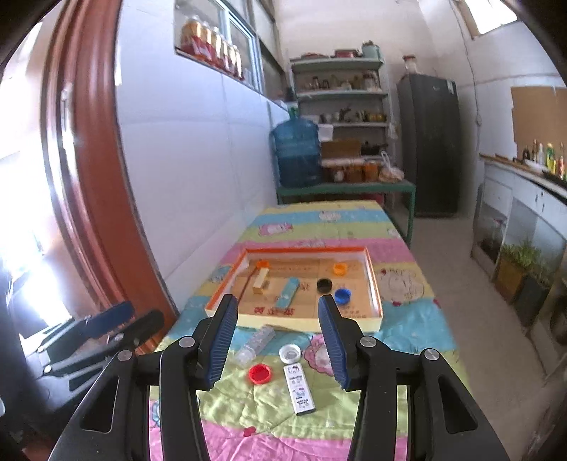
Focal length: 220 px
Operator: Which one's further back, point (230, 81) or point (285, 54)?
Robot: point (285, 54)
Operator: I'm trying to figure out if point (354, 72) or point (280, 235) is closer to the camera. Which?
Robot: point (280, 235)
Operator: I'd like to know the distance between point (230, 81) and point (240, 313).
Robot: 77.6 cm
Operator: Give the depth of point (240, 313) relative to the camera.
Robot: 39.1 cm
Operator: Of the two, point (402, 223) and point (259, 71), which is closest to the camera?
Robot: point (259, 71)
